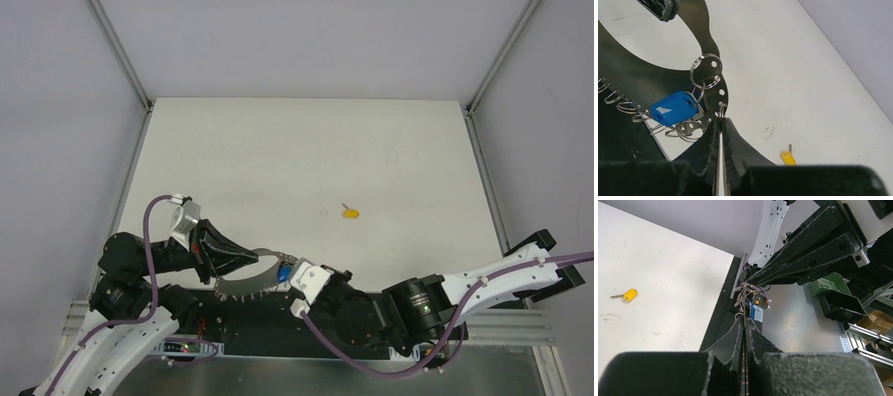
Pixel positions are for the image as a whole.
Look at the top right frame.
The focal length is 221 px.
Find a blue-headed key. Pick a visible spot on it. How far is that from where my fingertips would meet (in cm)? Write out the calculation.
Where the fingertips would meet: pixel (721, 121), depth ≈ 14.9 cm
Blue-headed key: pixel (672, 109), depth ≈ 16.8 cm
Forward = object depth − fingertip depth = 16.8 − 14.9 = 1.9 cm
Right of the fingertips ≈ -3.7 cm
Down from the fingertips ≈ -0.7 cm
Distance = √(forward² + right² + down²) = √(1.9² + (-3.7)² + (-0.7)²) = 4.2 cm
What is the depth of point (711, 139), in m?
0.102
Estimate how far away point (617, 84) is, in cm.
19.1
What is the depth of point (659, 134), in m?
0.422
